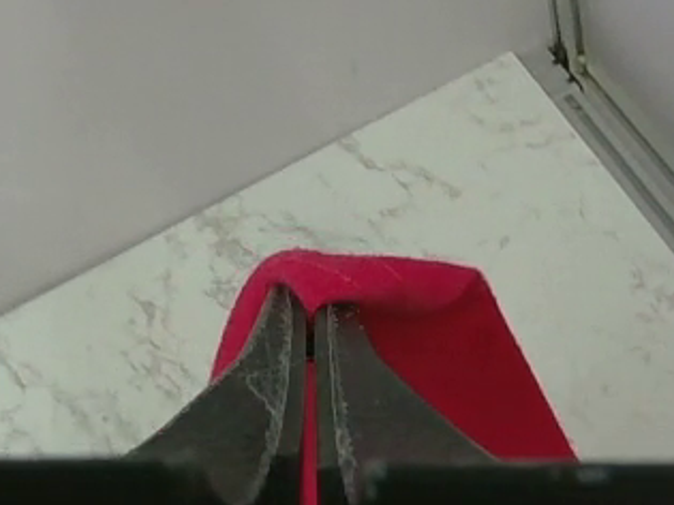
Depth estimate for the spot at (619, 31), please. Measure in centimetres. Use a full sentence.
The scene depth at the spot at (619, 31) is 74.6 centimeters.
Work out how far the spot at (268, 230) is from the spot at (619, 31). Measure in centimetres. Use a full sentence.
The spot at (619, 31) lies at a distance from the spot at (268, 230) of about 38.1 centimeters.
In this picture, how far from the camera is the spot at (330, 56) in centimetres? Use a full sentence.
From the viewpoint of this photo, the spot at (330, 56) is 78.2 centimeters away.
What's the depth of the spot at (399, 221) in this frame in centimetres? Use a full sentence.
From where the picture was taken, the spot at (399, 221) is about 79.6 centimeters away.
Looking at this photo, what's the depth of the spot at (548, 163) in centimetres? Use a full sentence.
In camera coordinates, the spot at (548, 163) has a depth of 77.7 centimeters.
